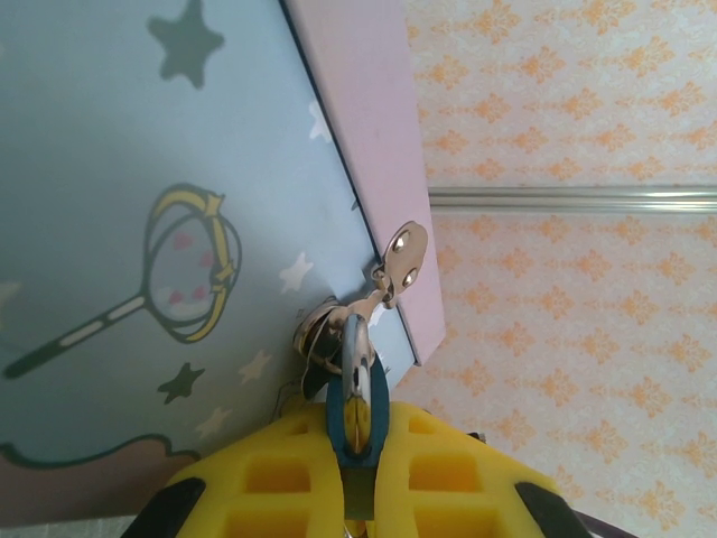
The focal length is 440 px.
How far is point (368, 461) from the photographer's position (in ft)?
0.23

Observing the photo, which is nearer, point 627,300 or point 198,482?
point 198,482

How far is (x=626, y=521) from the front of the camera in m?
0.59

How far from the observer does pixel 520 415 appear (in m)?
0.67

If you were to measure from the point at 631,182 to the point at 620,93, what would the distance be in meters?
0.21

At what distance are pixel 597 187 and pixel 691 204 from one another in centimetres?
14.9

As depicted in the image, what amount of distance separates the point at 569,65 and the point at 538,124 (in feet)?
0.36

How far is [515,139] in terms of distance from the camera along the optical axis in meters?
0.71

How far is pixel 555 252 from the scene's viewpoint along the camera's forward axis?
2.548 ft

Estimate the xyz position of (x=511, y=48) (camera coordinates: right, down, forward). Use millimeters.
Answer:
(206, -287, 567)

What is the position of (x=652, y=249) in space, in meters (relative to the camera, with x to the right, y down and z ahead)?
(0.506, -0.035, 0.738)

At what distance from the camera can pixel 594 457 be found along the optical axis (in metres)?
0.63

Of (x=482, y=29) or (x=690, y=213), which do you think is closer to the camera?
(x=482, y=29)

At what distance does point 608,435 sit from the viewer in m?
0.64

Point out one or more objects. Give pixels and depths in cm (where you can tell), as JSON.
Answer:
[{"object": "pastel tin", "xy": [168, 168]}, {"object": "teal padlock", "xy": [378, 397], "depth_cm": 8.3}]

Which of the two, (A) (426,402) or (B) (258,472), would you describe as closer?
(B) (258,472)

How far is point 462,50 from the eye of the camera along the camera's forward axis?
58.1 cm

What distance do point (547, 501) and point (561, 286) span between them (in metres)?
0.76
